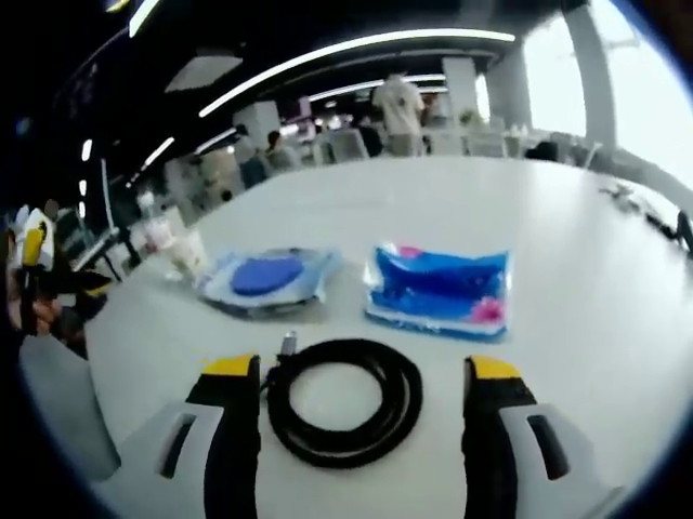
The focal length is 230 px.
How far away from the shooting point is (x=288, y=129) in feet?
10.190

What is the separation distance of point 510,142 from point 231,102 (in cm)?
533.8

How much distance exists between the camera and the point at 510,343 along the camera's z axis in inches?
5.80

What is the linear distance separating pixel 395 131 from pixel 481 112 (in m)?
3.331

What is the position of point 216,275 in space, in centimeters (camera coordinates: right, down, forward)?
(-21.1, 2.4, 29.3)

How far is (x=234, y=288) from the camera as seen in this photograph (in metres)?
0.261

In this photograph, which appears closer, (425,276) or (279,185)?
(425,276)

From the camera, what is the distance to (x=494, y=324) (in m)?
0.160

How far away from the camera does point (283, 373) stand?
15.3 centimetres

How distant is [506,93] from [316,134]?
12.414 feet

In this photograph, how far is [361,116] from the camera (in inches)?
113.64

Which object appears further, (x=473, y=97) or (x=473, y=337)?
(x=473, y=97)

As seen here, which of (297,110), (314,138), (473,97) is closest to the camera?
(297,110)

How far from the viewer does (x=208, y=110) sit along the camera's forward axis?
3390mm

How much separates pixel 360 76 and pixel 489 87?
2.858m

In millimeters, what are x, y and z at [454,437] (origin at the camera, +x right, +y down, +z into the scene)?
(59, 110, 101)

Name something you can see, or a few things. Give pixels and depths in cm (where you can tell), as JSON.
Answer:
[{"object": "cable", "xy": [401, 395]}, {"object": "standing person", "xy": [401, 102], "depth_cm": 203.7}, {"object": "blue packet", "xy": [439, 288], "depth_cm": 20.1}]

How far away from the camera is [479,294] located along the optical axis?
7.34 inches
